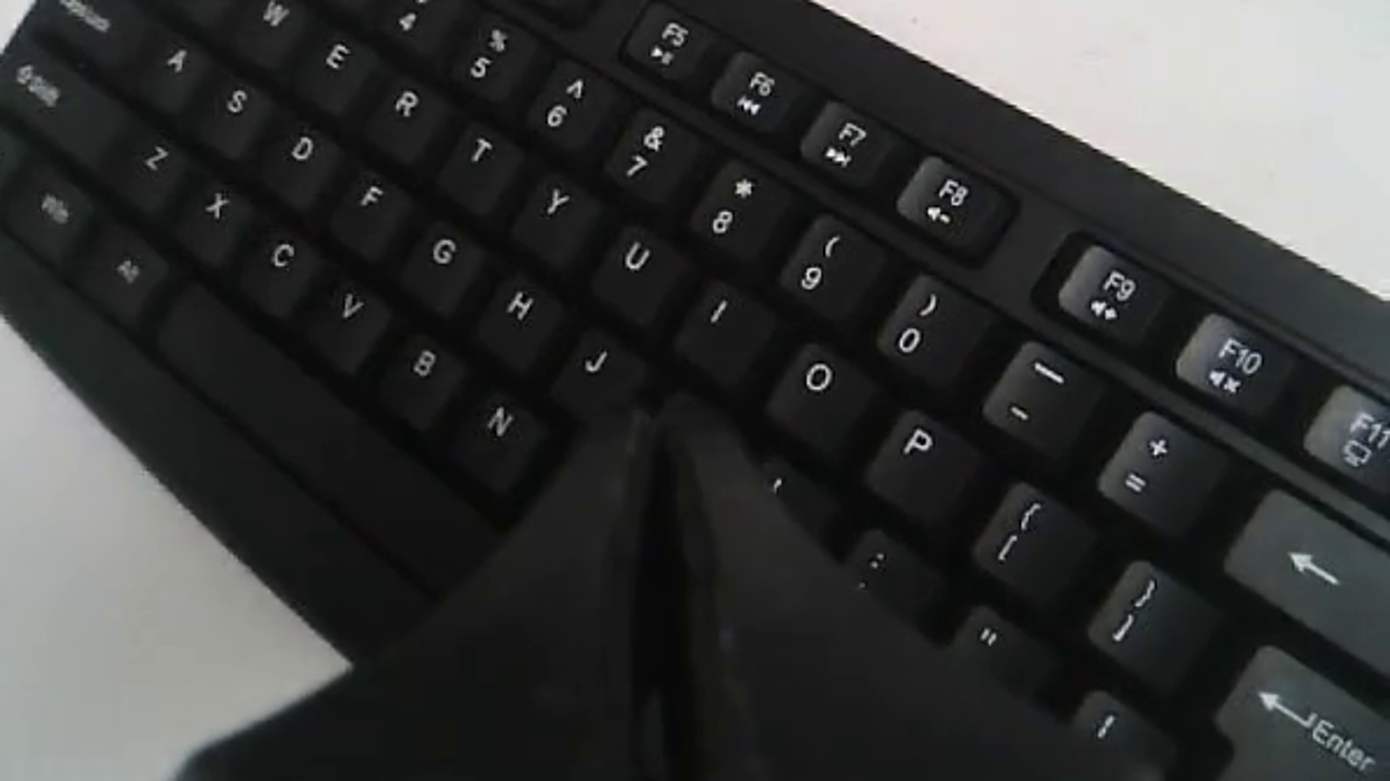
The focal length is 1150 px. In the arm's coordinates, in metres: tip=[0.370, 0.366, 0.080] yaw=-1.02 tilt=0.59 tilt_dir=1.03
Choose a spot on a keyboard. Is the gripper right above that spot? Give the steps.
Keyboard: at (381, 157)
Where the gripper would land: (773, 500)
Gap right in the picture: about -0.077 m
Gap up in the picture: about 0.062 m
Picture right, in the arm's axes = (cos(yaw), sin(yaw)) = (cos(-1.02), sin(-1.02)) = (0.523, -0.852)
Picture up, in the arm's axes = (-sin(yaw), cos(yaw)) = (0.852, 0.523)
Move = gap right * picture right + gap up * picture up = -0.077 * (0.523, -0.852) + 0.062 * (0.852, 0.523) = (0.013, 0.098) m
Target = tip + move = (0.370, 0.366) + (0.013, 0.098) = (0.383, 0.464) m
Length of the move = sqrt(0.013^2 + 0.098^2) = 0.099 m
Lined up (within 0.02 m)? 0.099 >= 0.02, so no
